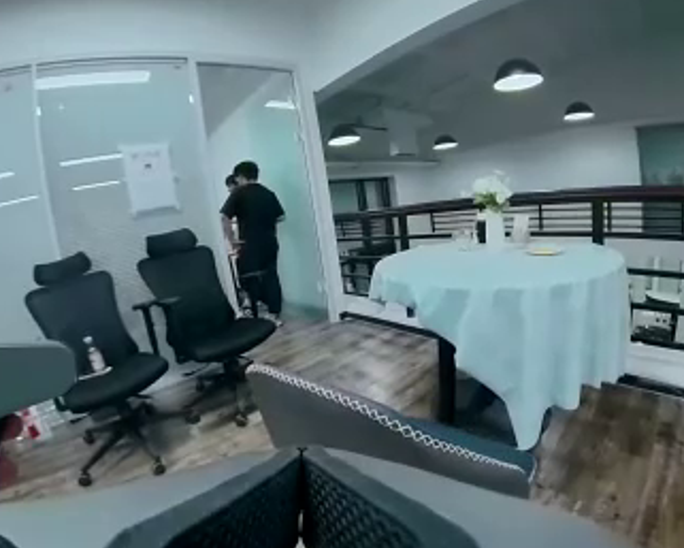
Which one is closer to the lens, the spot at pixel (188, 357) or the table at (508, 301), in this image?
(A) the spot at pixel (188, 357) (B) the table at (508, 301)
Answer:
B
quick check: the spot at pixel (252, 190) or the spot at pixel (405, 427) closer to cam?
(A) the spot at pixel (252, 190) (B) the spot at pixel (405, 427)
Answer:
B
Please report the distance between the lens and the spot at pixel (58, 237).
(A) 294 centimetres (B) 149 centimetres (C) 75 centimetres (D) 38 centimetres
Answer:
B
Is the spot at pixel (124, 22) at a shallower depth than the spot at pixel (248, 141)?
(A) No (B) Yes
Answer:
B
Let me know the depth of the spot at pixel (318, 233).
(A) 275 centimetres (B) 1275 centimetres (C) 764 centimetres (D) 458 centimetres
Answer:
A
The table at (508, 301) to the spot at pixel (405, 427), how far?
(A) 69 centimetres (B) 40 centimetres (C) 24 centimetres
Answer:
A
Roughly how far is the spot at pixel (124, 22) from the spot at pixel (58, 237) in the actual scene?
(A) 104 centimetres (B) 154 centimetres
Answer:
B
